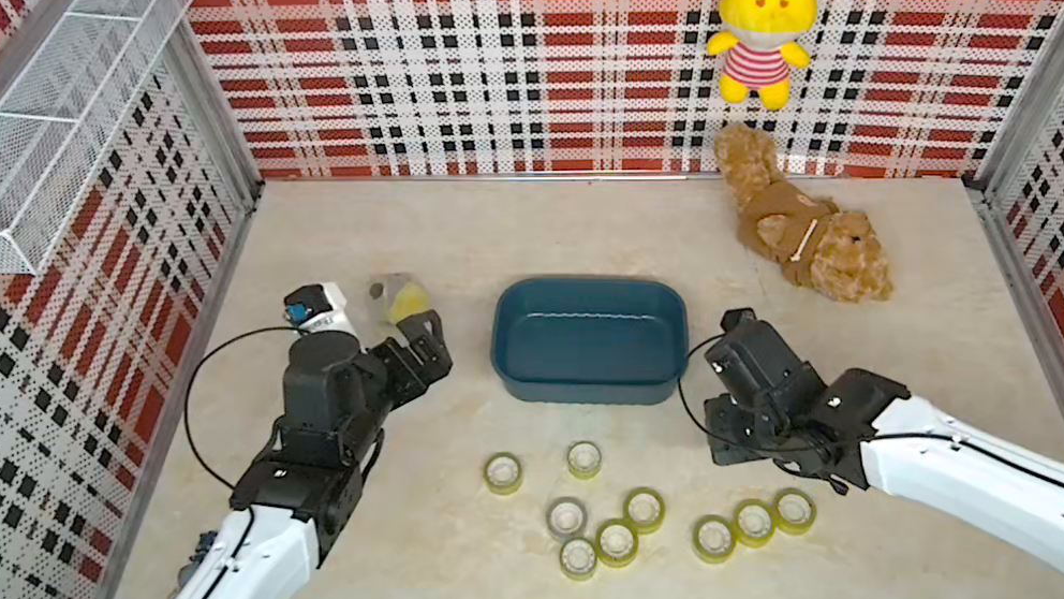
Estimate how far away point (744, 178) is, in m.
1.089
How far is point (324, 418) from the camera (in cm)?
61.9
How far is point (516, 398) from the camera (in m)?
0.991
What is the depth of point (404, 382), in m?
0.749
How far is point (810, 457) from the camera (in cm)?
60.3
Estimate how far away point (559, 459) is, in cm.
94.3
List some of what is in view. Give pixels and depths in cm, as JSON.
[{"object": "yellow tape roll four", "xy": [644, 509], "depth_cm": 90.4}, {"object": "yellow tape roll six", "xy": [617, 541], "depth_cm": 87.9}, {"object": "yellow tape roll seven", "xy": [714, 540], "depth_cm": 87.7}, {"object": "yellow tape roll two", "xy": [584, 459], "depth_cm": 93.9}, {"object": "yellow tape roll one", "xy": [502, 473], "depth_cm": 92.4}, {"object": "yellow tape roll five", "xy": [577, 559], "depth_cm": 86.9}]
